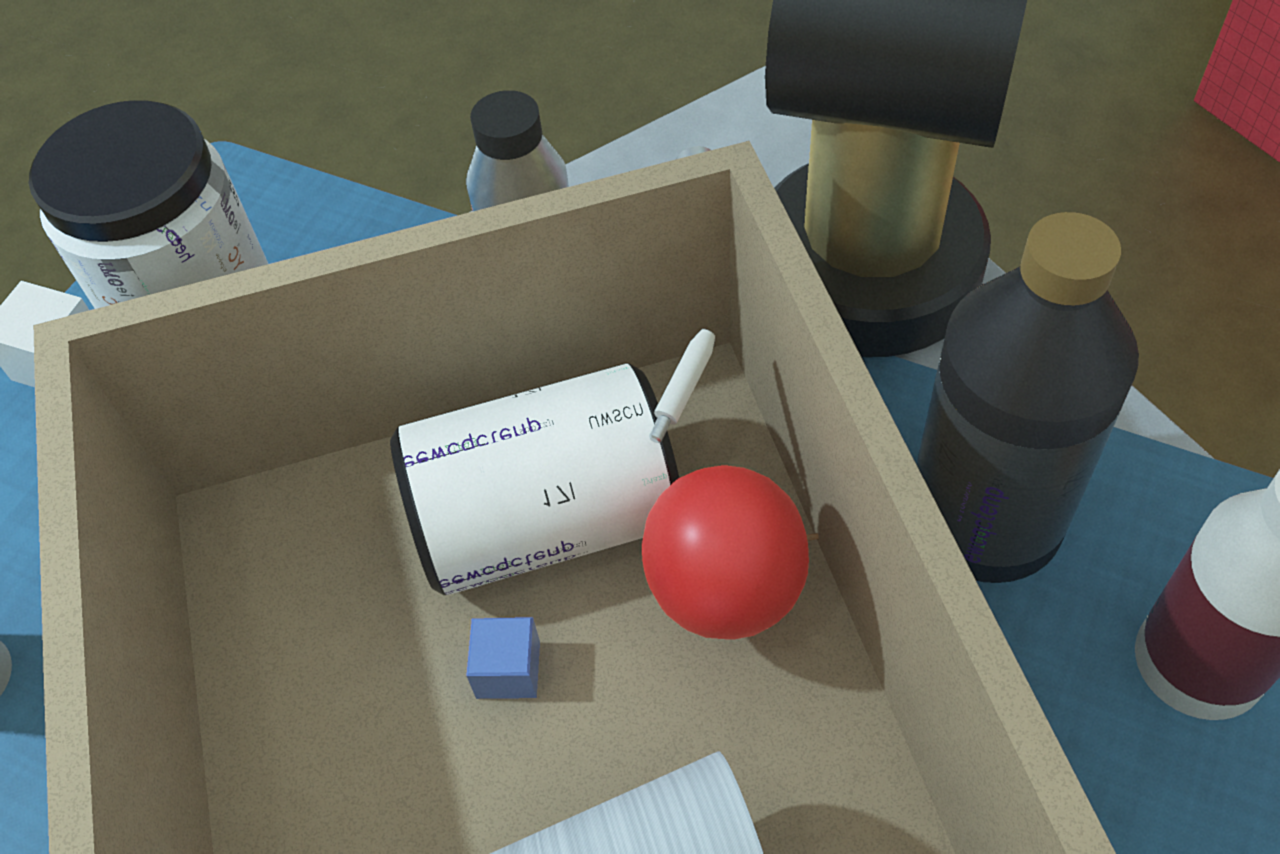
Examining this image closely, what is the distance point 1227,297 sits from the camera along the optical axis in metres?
1.651

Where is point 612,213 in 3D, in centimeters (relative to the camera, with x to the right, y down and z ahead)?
(-1.1, -8.9, 52.8)

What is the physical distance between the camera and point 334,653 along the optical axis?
0.541m

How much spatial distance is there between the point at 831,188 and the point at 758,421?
0.368ft

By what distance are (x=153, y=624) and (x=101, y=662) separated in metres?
0.071

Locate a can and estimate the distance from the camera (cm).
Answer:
(532, 477), 50.4 cm

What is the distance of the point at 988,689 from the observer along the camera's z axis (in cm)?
39.3

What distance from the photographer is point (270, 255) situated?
679mm

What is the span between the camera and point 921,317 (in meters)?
0.591

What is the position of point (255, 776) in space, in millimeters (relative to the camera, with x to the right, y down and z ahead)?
(-156, 142, 513)

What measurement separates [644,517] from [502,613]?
0.080 m

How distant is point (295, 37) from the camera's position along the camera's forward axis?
2063mm

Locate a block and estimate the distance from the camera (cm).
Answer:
(503, 658), 50.8 cm

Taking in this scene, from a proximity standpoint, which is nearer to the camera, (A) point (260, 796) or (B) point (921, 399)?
(A) point (260, 796)

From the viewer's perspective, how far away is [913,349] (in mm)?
611

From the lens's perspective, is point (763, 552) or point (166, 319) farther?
point (166, 319)

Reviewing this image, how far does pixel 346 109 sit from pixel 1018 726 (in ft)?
5.807

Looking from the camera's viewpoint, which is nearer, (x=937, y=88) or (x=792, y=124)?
(x=937, y=88)

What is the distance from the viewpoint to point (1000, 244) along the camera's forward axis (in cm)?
172.5
